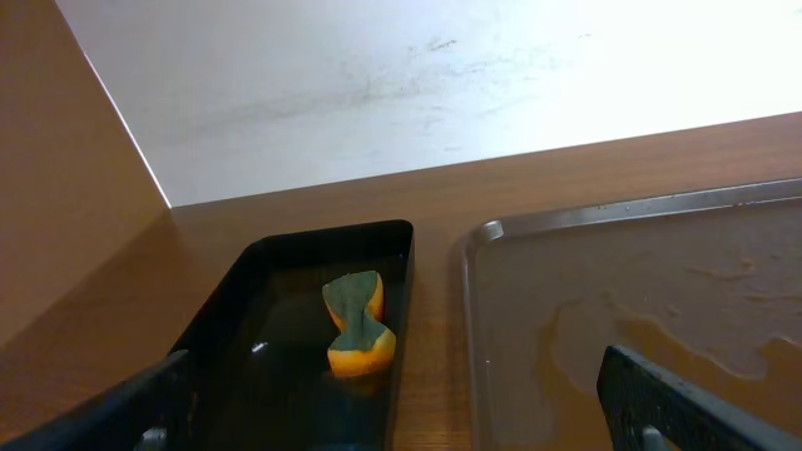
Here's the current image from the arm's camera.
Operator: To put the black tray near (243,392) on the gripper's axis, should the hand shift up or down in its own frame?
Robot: down
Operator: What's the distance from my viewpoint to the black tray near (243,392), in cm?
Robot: 31.7
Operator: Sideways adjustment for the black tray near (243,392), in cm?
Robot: left by 12.4
